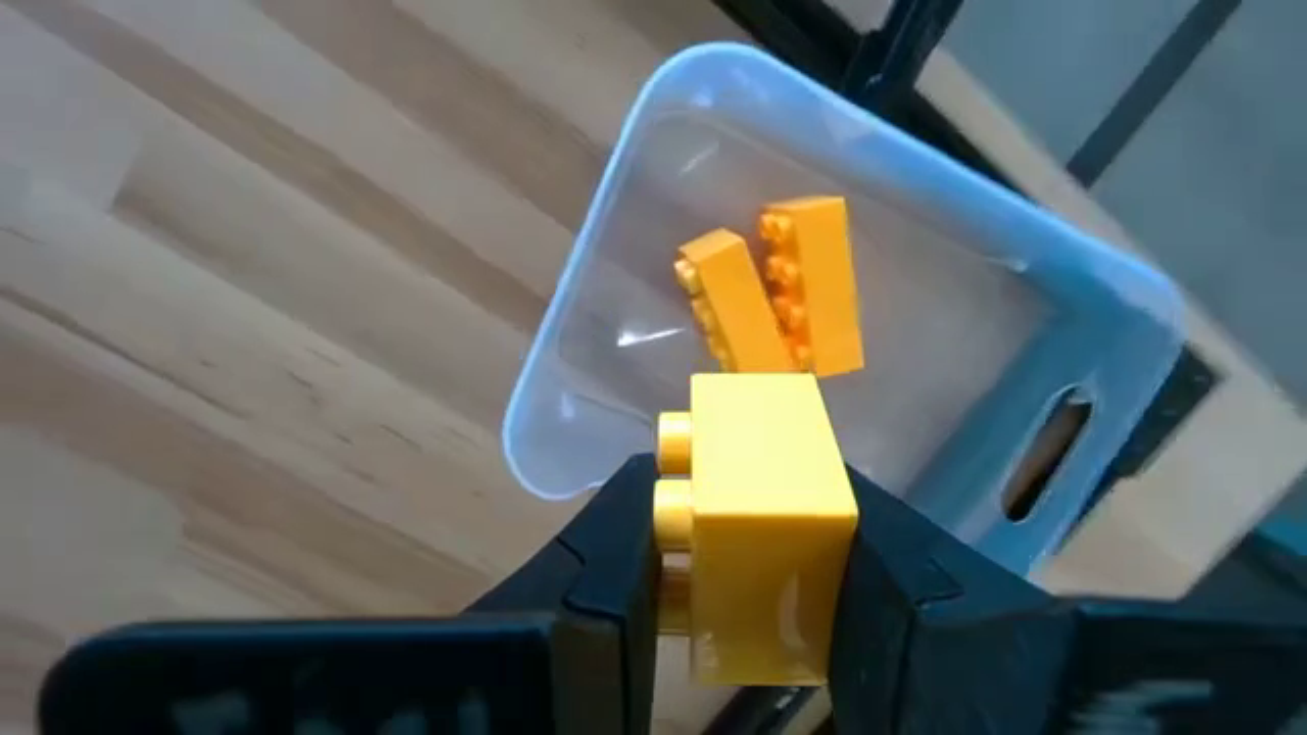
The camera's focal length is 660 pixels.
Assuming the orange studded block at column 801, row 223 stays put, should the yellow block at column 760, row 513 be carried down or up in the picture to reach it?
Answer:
Up
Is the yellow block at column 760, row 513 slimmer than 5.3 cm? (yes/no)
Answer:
Yes
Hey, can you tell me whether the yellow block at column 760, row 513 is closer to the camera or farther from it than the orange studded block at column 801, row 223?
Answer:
Closer
